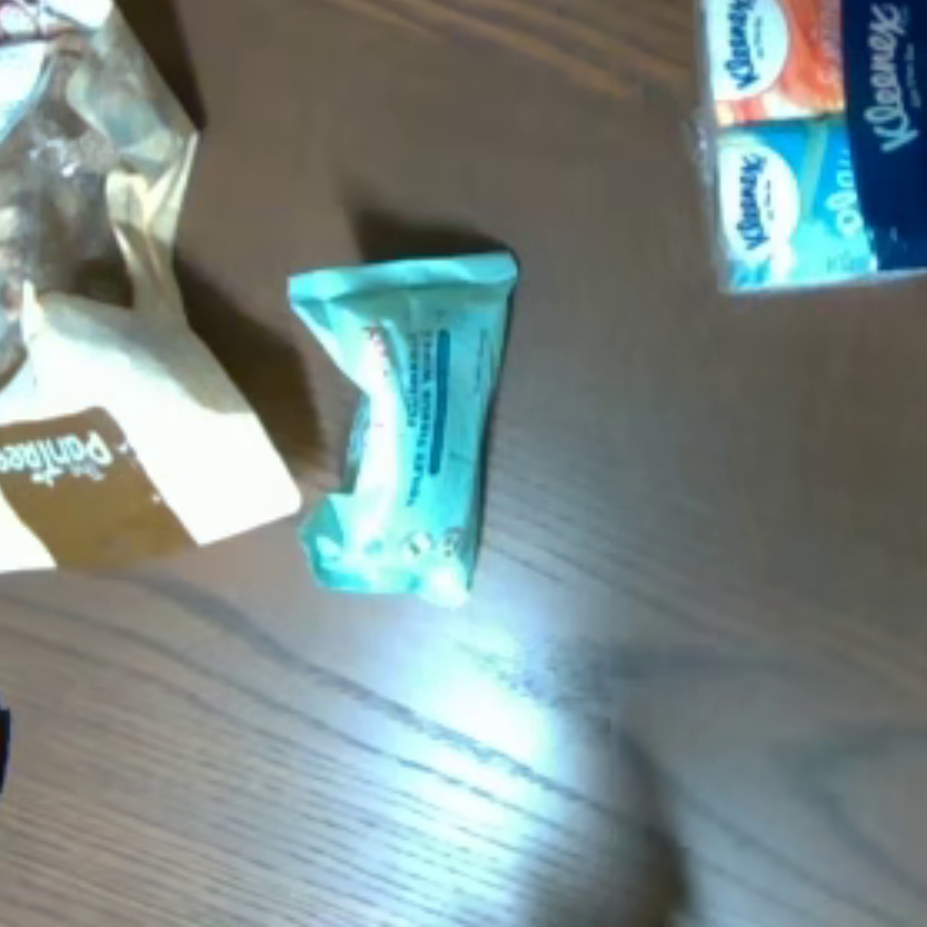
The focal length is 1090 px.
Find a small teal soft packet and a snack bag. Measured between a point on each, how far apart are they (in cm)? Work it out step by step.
Small teal soft packet: pixel (405, 315), depth ≈ 36.8 cm
Snack bag: pixel (108, 461), depth ≈ 38.3 cm
Difference across the image ≈ 11.9 cm
Depth difference = 38.3 − 36.8 = 1.5 cm
Distance = √(difference across the image² + depth difference²) = √(11.9² + 1.5²) = 12.0 cm
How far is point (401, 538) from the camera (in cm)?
37.5
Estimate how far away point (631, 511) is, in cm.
40.9
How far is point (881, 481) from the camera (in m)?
0.399
